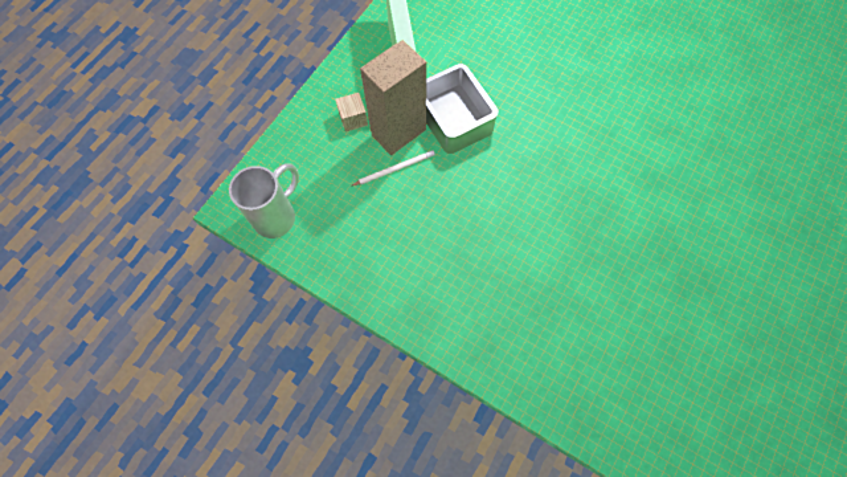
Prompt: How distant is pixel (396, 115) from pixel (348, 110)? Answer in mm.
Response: ~110 millimetres

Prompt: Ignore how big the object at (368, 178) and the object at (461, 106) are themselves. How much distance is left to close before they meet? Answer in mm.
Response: ~17 millimetres

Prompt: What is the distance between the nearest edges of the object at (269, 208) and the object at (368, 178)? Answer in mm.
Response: ~80 millimetres

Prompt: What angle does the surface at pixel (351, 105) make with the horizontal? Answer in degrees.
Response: ~0 deg

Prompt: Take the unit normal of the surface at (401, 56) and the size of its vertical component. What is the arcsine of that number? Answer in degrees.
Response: ~90 deg

